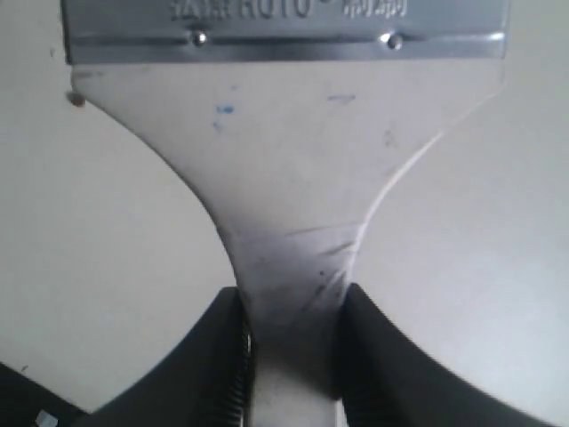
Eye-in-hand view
depth from camera for the point at [492, 186]
(Unit: mm) Digits only. -> 327
The point at [468, 279] — depth in mm? Digits only. -> 334
Can you tell how far the point at [202, 375] is from the camera in mm? Digits only. -> 76
Is the camera closer to the point at [540, 80] than to the point at [347, 28]? (yes/no) -> no
In this picture, how far from the camera is the point at [469, 186] in mm? Digits only. -> 324
please estimate depth for the point at [132, 323]
(Unit: mm) Digits only. -> 294
